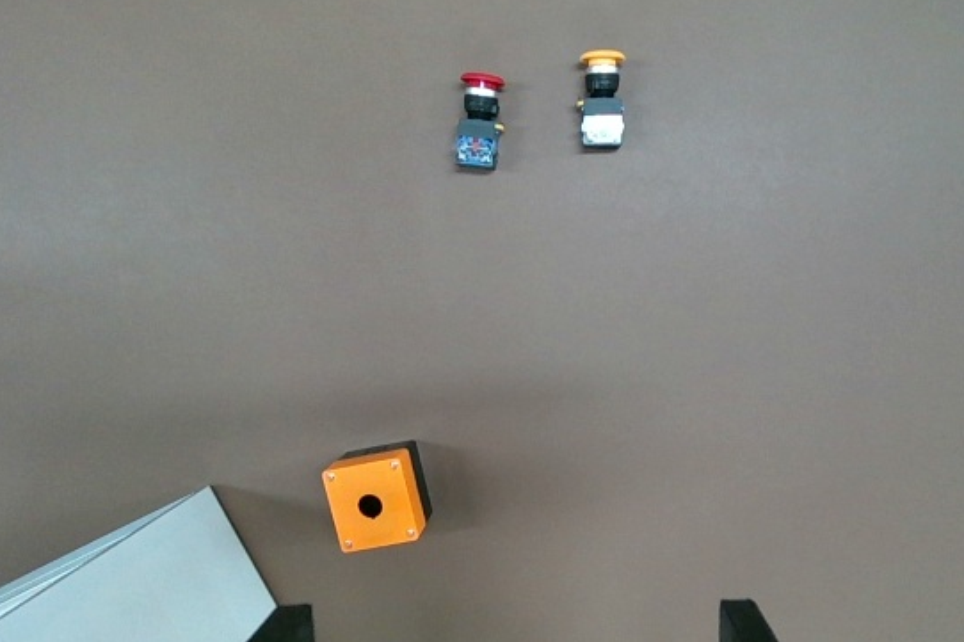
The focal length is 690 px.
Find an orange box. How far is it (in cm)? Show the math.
Location: (374, 486)
Edges: (331, 508), (426, 486)
Size in pixels = sqrt((426 - 331)**2 + (508 - 486)**2) = 98 px
Physical size ~ 8.7 cm
Depth = focal length * physical size / size in pixels = 690 * 8.7 / 98 = 61.3 cm
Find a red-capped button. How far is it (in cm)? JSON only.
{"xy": [477, 80], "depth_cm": 58.3}
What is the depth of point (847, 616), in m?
0.69
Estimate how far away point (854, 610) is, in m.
0.69
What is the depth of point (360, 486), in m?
0.61
